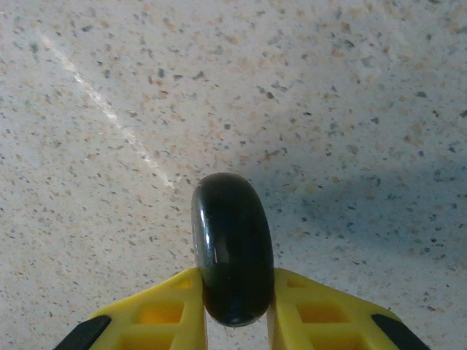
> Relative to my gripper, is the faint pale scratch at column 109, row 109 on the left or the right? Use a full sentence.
In this image, the faint pale scratch at column 109, row 109 sits on the gripper's left.
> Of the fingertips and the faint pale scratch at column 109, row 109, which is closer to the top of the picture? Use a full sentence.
The faint pale scratch at column 109, row 109 is nearer the top of the picture than the fingertips.
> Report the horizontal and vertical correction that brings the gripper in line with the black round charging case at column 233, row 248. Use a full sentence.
To line the gripper up with the black round charging case at column 233, row 248, it should move 0.2 centimetres left and 2.2 centimetres up.
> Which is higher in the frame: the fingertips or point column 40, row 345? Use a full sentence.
The fingertips are higher in the frame.
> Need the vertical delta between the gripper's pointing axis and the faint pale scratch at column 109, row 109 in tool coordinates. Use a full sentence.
The TCP, moving up or down in the tool frame to center on the faint pale scratch at column 109, row 109, needs to go 4.4 centimetres up.
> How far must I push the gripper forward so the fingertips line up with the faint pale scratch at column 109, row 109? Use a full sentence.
Depth-wise, along the approach, the faint pale scratch at column 109, row 109 lies in front of the fingers by 5.5 centimetres.
